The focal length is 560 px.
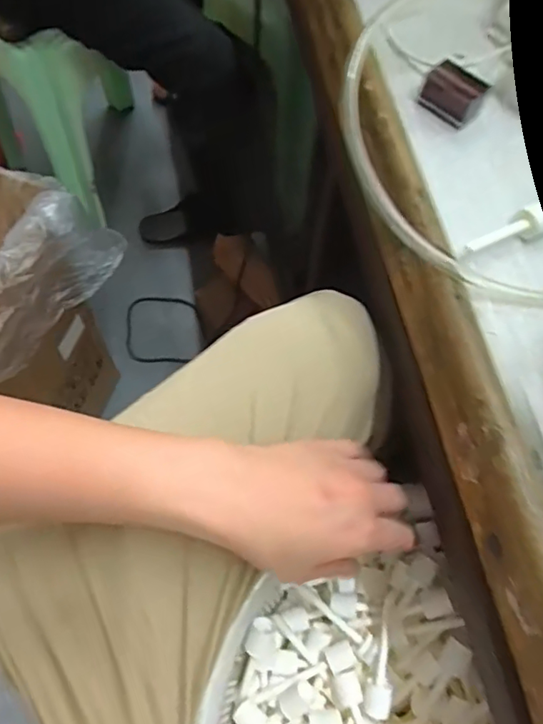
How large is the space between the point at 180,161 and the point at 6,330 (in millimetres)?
686

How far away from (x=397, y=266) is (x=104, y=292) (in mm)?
871

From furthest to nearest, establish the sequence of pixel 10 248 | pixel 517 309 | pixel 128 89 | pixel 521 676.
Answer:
pixel 128 89 → pixel 10 248 → pixel 517 309 → pixel 521 676

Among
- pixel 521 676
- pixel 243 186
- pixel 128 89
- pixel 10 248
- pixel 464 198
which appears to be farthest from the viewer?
pixel 128 89

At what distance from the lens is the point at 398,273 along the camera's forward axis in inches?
14.31

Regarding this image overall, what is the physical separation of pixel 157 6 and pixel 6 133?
55.1 centimetres

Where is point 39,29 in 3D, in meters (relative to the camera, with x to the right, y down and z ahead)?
(-0.336, -0.482, 0.806)

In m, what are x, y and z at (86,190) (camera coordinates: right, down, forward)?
(-0.340, -0.314, 1.020)

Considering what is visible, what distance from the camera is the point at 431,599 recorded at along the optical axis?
41.0 centimetres

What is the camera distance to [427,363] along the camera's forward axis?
33.1cm

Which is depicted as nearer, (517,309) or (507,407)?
(507,407)

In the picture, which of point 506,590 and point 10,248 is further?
point 10,248

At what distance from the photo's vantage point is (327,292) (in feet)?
1.331

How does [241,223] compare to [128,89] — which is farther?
[128,89]

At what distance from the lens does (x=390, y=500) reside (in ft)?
1.119

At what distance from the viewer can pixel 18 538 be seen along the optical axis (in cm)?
32.5

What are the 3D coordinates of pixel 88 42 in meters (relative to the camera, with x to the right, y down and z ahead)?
(-0.268, -0.469, 0.815)

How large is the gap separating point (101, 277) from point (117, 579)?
513 mm

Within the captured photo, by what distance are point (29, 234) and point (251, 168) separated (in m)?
0.602

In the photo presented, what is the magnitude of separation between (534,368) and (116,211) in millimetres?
1295

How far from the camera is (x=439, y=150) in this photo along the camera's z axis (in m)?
0.373

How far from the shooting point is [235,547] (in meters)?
0.284

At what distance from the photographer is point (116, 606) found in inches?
12.46
